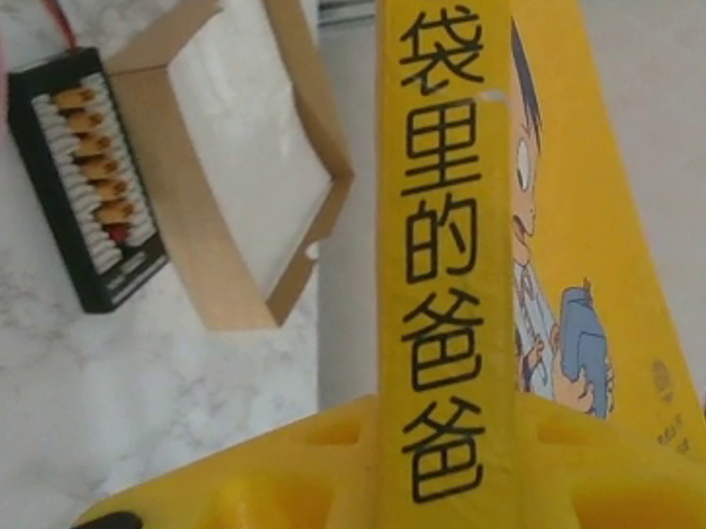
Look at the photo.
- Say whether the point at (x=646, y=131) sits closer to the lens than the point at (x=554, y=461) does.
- No.
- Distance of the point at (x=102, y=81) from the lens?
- 460 millimeters.
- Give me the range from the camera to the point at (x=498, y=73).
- 63 millimeters.
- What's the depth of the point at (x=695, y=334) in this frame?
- 675 millimeters.
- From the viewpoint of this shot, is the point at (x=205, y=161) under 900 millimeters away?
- Yes.
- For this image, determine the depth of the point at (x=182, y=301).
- 558 millimeters.
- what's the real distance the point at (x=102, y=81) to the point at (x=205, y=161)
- 99 millimeters.
